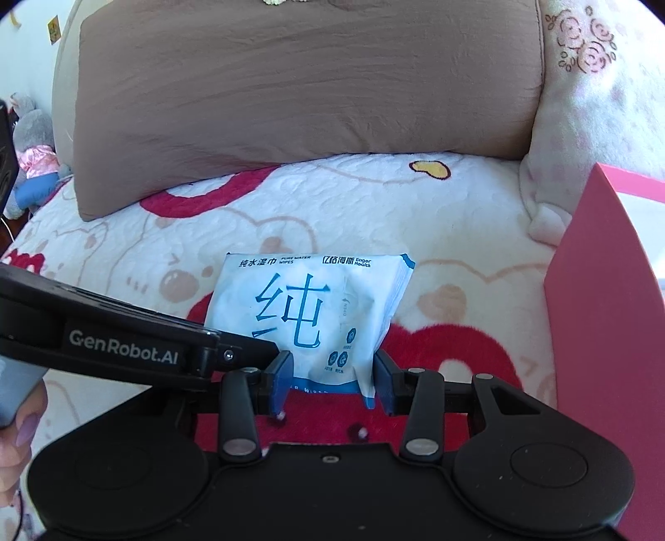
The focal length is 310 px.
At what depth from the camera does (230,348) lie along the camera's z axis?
10.6 centimetres

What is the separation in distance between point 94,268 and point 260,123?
25.4cm

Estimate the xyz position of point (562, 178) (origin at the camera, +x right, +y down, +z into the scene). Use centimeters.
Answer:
(19.3, -9.1, 19.2)

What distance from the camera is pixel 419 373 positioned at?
0.09 metres

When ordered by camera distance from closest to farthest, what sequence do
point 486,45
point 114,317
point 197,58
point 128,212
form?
1. point 114,317
2. point 486,45
3. point 197,58
4. point 128,212

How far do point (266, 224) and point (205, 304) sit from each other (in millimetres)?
90

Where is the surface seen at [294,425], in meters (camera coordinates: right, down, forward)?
(-0.021, 0.080, 0.167)

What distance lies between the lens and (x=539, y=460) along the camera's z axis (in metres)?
0.04

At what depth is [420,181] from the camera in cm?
26.6

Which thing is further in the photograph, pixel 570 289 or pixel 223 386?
pixel 570 289

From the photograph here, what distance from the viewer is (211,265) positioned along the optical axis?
0.26 metres

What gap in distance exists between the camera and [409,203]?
0.832 ft

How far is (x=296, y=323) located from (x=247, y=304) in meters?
0.03

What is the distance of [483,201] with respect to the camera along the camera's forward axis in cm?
24.3

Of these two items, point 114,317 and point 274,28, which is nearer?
point 114,317

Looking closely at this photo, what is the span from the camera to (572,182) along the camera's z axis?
18.3 centimetres

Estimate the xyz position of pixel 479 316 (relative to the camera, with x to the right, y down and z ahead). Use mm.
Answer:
(99, 19, 188)

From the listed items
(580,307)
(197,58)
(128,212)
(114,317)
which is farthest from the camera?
(128,212)

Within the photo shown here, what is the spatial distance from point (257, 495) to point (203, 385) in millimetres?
45

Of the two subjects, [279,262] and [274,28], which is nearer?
[279,262]

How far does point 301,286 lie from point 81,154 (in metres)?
0.41

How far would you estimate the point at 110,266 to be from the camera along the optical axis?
0.29 m

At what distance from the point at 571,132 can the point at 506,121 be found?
0.230 feet
